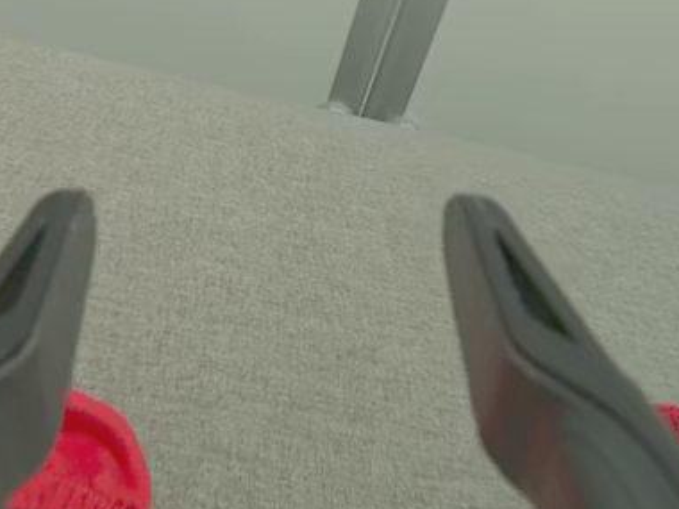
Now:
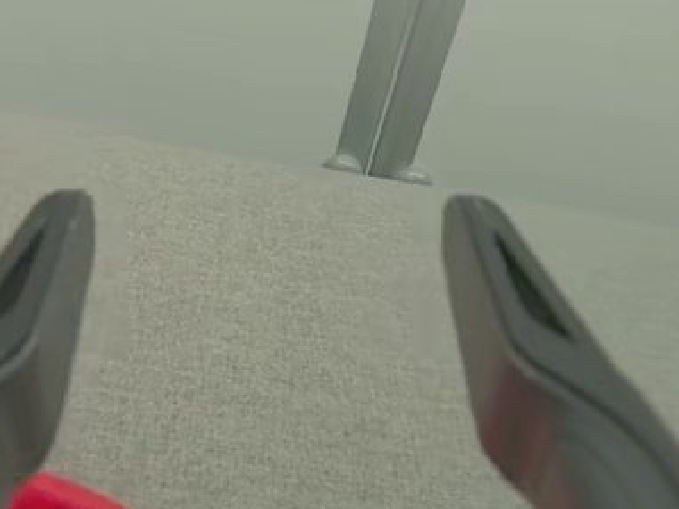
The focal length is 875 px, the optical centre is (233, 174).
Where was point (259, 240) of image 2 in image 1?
[255, 169]
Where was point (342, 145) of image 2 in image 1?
[336, 87]
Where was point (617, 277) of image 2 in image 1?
[608, 226]
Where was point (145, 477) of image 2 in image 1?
[136, 389]
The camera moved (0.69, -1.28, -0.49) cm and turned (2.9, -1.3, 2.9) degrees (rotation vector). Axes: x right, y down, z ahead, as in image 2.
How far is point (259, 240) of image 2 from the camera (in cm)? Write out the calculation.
In image 1: (255, 169)
Lens distortion: small
Without the rotation = (255, 169) rotated by (-2.9, 1.3, -2.9) degrees = (276, 212)
Disparity in y = 212 - 240 = -28 px
Pixels from centre = 212 - 174 = 38 px
Depth = (focal length × move down - pixels from centre × move ahead) / disparity = (875 × (-1.28) - 38 × (-0.49)) / (-28) = (-1120 - (-18.62)) / (-28) = -1101.38 / (-28) = 39.3 cm
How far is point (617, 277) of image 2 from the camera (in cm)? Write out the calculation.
In image 1: (608, 226)
Lens distortion: small
Without the rotation = (608, 226) rotated by (-2.9, 1.3, -2.9) degrees = (637, 251)
Disparity in y = 251 - 277 = -26 px
Pixels from centre = 251 - 174 = 77 px
Depth = (focal length × move down - pixels from centre × move ahead) / disparity = (875 × (-1.28) - 77 × (-0.49)) / (-26) = (-1120 - (-37.73)) / (-26) = -1082.27 / (-26) = 41.6 cm
